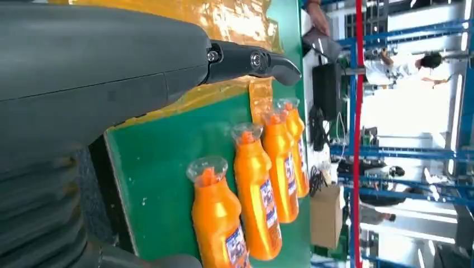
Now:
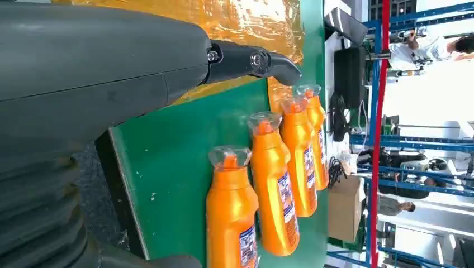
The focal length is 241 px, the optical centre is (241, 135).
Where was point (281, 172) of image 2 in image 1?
[263, 179]
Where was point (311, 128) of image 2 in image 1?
[291, 138]
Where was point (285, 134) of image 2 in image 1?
[266, 143]
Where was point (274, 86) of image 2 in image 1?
[256, 100]
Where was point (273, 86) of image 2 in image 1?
[255, 100]
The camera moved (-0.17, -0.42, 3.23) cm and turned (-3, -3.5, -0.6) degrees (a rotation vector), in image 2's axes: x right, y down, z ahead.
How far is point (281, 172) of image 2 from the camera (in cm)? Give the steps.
Same point in image 1: (263, 179)
Lens distortion: small
Without the rotation = (263, 179) rotated by (3, 3.5, 0.6) degrees = (277, 167)
Parallax in y = 167 - 172 = -5 px, too small to triangulate
Depth by eye ≈ 38.1 cm
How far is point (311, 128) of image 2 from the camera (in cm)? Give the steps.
Same point in image 1: (291, 138)
Lens distortion: small
Without the rotation = (291, 138) rotated by (3, 3.5, 0.6) degrees = (307, 126)
Parallax in x = 307 - 311 = -4 px, too small to triangulate
Depth by eye ≈ 50.0 cm
